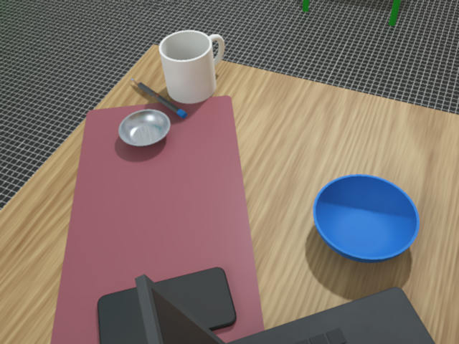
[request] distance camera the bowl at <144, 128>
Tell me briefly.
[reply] Looking through the camera, the bowl at <144, 128> is about 725 mm away.
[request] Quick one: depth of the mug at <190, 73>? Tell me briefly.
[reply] Seen from the camera, the mug at <190, 73> lies at a depth of 717 mm.
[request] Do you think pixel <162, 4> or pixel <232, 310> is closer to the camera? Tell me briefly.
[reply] The nearer to the camera, of pixel <162, 4> and pixel <232, 310>, is pixel <232, 310>.
